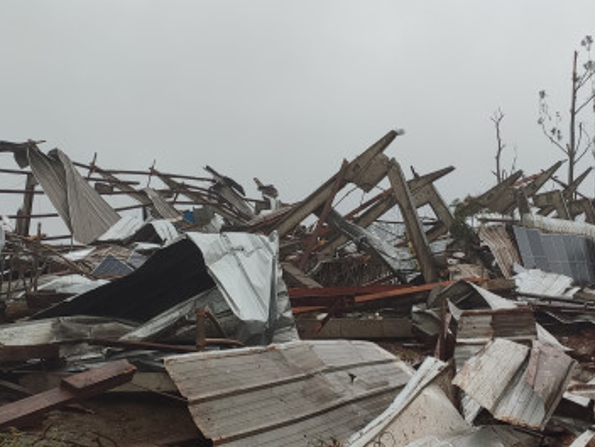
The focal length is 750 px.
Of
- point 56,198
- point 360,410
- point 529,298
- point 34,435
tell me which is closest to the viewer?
point 34,435

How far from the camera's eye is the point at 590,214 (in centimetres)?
2057

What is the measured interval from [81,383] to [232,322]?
2.56 m

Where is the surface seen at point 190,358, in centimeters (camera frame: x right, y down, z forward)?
(-76, 95, 525)

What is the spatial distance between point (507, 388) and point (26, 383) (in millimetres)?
3823

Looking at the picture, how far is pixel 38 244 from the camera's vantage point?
30.1 ft

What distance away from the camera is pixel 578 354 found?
31.4 ft

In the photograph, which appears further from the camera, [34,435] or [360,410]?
[360,410]

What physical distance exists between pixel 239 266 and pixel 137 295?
1.02 m

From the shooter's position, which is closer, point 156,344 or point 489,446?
point 489,446

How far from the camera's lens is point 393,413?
205 inches

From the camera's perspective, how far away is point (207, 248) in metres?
7.01

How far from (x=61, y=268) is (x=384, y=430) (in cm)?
682

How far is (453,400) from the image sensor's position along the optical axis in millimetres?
5961

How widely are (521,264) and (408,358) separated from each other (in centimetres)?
695

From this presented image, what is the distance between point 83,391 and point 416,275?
7.89m

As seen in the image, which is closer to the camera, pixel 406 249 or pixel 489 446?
pixel 489 446

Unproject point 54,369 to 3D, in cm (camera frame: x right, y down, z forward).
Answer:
(-205, 124, 629)

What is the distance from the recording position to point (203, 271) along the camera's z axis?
7.23 meters

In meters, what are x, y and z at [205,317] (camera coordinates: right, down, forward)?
(-0.80, 0.81, 6.43)

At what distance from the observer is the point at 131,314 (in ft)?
23.8

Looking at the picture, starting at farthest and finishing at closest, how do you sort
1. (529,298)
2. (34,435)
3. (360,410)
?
(529,298), (360,410), (34,435)

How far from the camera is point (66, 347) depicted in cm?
635
